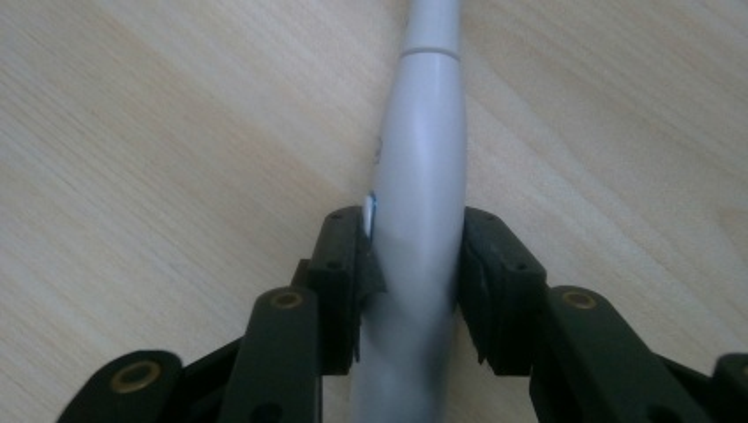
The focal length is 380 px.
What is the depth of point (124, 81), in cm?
11.9
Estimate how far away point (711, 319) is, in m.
0.114
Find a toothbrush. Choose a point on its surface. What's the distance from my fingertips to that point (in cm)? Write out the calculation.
Where the fingertips would meet: at (403, 233), depth ~ 11.2 cm
Toothbrush: at (413, 207), depth ~ 8.3 cm
Ahead = object depth - fingertip depth = 8.3 - 11.2 = -2.9 cm
Right of the fingertips ~ 0.0 cm
Down from the fingertips ~ -0.7 cm
Distance = sqrt(ahead**2 + right**2 + down**2) = sqrt((-2.9)**2 + 0.0**2 + (-0.7)**2) = 3.0 cm
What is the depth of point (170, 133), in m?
0.118
